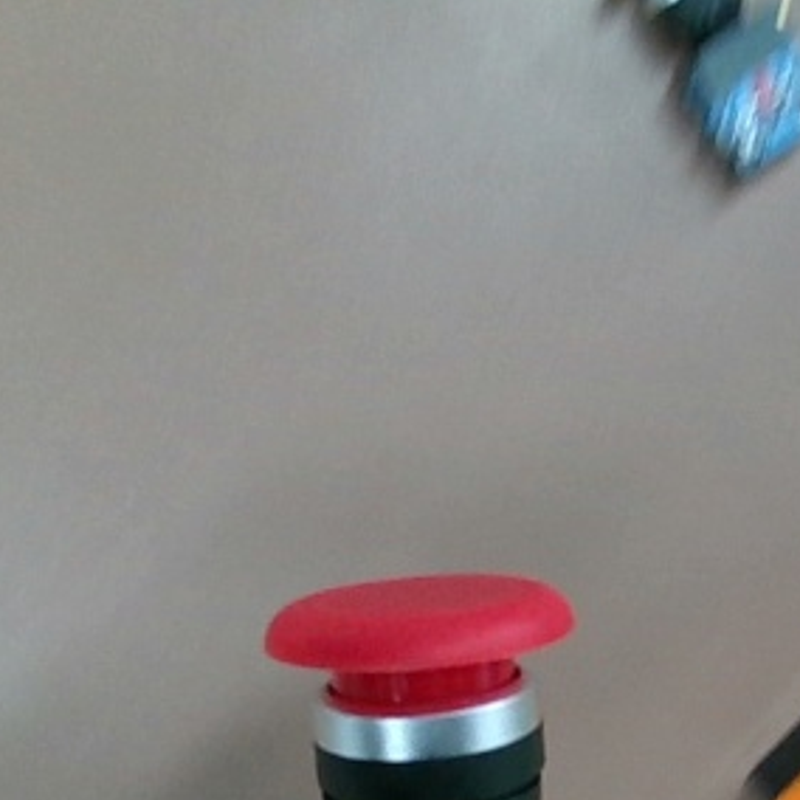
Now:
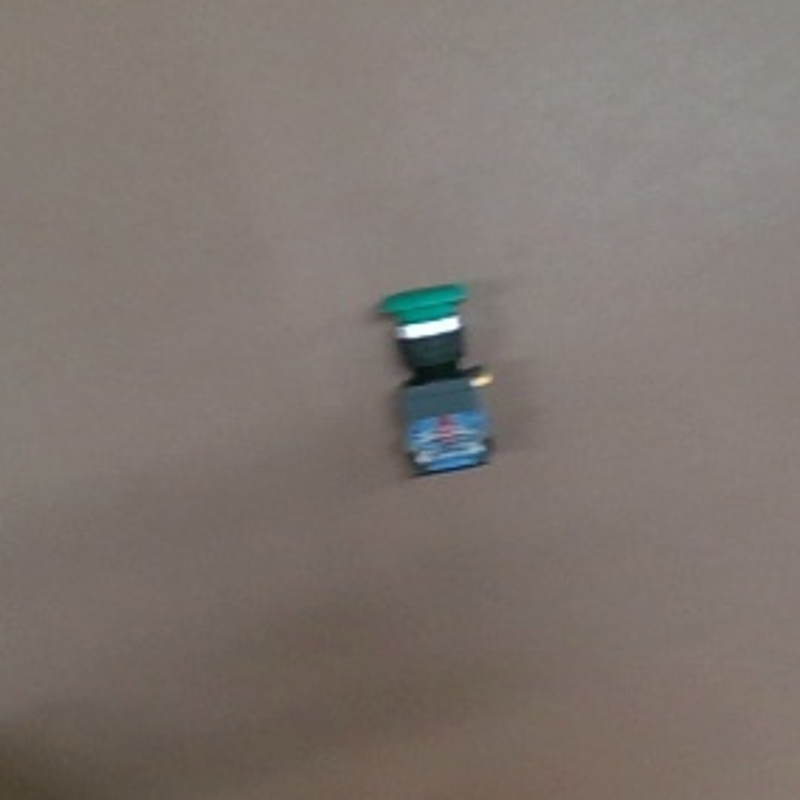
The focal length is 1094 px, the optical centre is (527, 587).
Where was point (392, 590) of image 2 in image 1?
[759, 353]
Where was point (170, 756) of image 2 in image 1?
[570, 683]
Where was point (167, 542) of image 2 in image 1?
[467, 416]
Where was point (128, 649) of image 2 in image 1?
[471, 572]
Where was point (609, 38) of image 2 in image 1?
out of view
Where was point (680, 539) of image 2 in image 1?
out of view
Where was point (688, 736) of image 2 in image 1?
out of view
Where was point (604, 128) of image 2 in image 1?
out of view
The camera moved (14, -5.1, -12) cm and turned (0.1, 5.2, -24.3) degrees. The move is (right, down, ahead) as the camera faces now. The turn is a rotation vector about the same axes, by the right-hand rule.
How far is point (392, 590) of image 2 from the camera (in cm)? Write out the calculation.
Match in image 1: (759, 353)
Lens distortion: small
Corrected for the turn = (759, 353) rotated by (-0.1, -5.2, 24.3) degrees = (733, 453)
Disparity in x = 733 - 392 = 341 px
Pixels from centre = 733 - 527 = 206 px
Depth = (focal length * move right - pixels from centre * move ahead) / disparity = (1094 * 14 - 206 * (-12)) / 341 = (15316 - (-2472)) / 341 = 17788 / 341 = 52.2 cm
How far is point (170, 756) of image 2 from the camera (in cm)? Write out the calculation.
Match in image 1: (570, 683)
Lens distortion: small
Corrected for the turn = (570, 683) rotated by (-0.1, -5.2, 24.3) degrees = (430, 674)
Disparity in x = 430 - 170 = 260 px
Pixels from centre = 430 - 527 = -97 px
Depth = (focal length * move right - pixels from centre * move ahead) / disparity = (1094 * 14 - (-97) * (-12)) / 260 = (15316 - 1164) / 260 = 14152 / 260 = 54.4 cm
